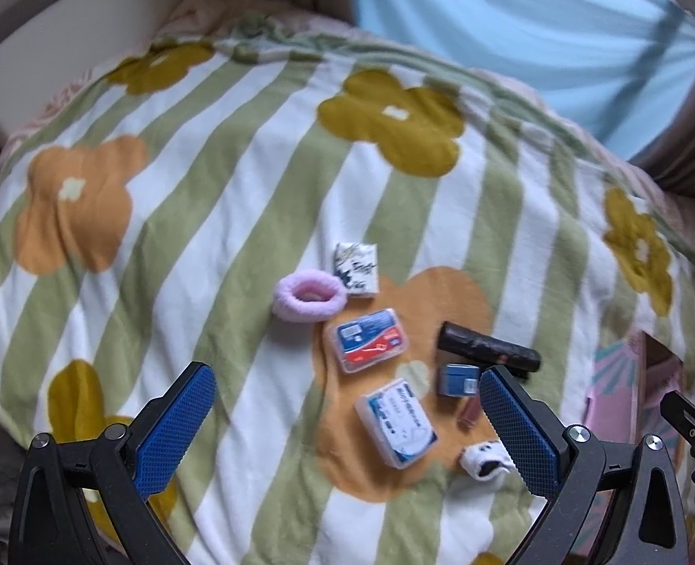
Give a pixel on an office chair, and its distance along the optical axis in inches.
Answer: There isn't an office chair in this view.
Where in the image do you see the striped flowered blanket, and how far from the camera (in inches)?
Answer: 226,209, 15.1 in
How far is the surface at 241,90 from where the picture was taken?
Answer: Approximately 19.8 in
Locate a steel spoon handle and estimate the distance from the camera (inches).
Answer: I don't see a steel spoon handle.
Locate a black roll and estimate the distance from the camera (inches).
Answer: 489,350, 13.7 in
